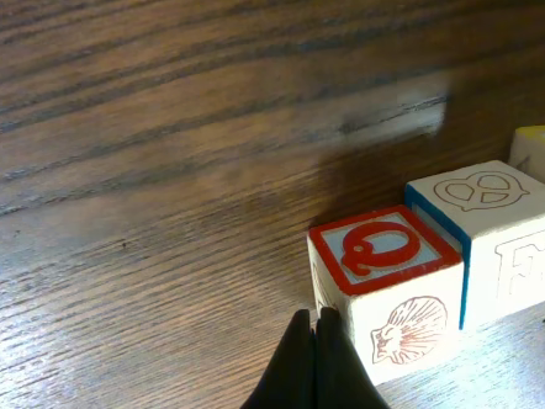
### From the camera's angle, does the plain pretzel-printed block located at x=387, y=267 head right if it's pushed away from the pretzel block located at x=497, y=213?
no

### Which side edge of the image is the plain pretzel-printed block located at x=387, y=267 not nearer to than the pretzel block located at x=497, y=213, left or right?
right

